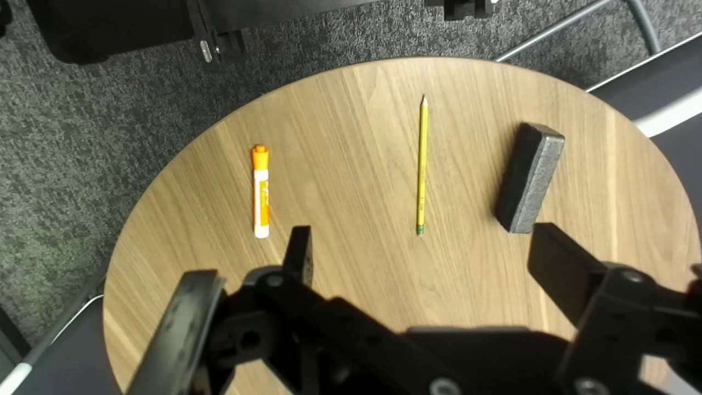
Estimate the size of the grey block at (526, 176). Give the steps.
Physical span: about 13.2 cm
Endpoints: (507, 230), (545, 126)
Apparent span = sqrt((545 - 507)^2 + (230 - 126)^2) = 111 px
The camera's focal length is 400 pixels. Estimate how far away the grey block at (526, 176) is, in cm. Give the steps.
Depth = focal length * physical span / apparent span = 400 * 13.2 / 111 = 47.6 cm
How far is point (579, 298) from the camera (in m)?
0.128
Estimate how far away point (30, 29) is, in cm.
105.8
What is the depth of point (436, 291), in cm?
59.7
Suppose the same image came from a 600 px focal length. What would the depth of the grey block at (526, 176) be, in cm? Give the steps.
Depth = focal length * physical span / apparent span = 600 * 13.2 / 111 = 71.4 cm
